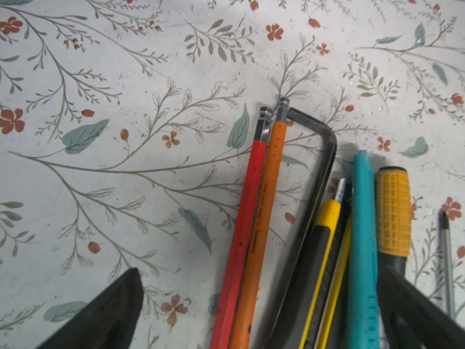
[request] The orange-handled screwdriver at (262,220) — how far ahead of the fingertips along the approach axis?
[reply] 0.061 meters ahead.
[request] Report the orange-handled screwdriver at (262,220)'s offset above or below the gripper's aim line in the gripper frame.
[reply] Move 0.027 meters down.
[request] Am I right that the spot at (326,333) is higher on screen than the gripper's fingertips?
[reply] No.
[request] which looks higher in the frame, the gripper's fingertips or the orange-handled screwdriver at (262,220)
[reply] In the frame, the orange-handled screwdriver at (262,220) appears higher than the gripper's fingertips.
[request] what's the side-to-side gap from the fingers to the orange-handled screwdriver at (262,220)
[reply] 0.004 meters to the right, roughly.
